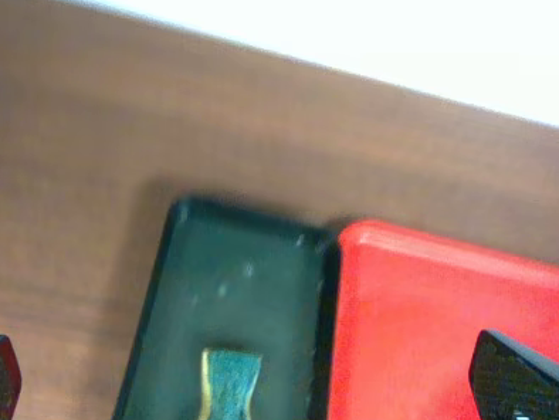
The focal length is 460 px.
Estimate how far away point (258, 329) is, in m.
0.47
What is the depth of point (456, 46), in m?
0.60
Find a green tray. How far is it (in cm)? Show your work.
Position in the image: (244, 273)
Edges: (140, 322), (331, 338)
Span in the image = √((331 - 140)² + (338 - 322)²) = 192 px
True span ≈ 19.1 cm
Distance = focal length × true span / span in the image = 460 × 19.1 / 192 = 45.8 cm
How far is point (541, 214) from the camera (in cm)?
61.9
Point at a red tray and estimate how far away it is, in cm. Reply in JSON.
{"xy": [432, 288], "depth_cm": 53.5}
